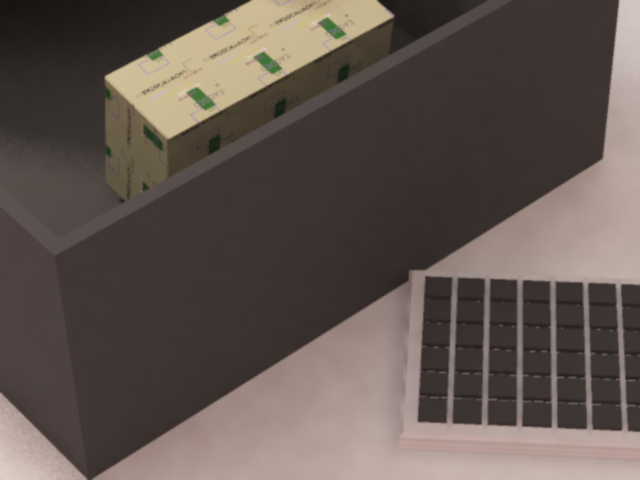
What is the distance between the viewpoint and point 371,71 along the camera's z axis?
107.2 cm

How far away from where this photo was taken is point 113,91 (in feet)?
3.87

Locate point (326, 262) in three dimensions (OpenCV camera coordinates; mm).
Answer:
(4, 13, 1130)

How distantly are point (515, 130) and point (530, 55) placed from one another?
0.05m

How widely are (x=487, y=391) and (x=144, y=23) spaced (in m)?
0.41

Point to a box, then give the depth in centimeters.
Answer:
(232,82), 118.4 centimeters

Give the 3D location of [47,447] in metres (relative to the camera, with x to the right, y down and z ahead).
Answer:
(-0.150, 0.114, 1.108)

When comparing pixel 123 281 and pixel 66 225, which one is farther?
pixel 66 225

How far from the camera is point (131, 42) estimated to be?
136.5 cm

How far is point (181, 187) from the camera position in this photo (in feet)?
3.31

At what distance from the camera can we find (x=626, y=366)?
1.12 m

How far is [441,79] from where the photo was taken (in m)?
1.11

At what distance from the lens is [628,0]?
1.39 meters

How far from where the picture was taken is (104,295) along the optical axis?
101.5cm

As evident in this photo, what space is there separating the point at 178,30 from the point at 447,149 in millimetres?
295

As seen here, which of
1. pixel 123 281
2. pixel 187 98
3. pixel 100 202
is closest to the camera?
pixel 123 281

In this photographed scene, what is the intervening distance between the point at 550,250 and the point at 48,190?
1.032 ft

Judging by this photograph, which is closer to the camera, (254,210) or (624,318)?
(254,210)
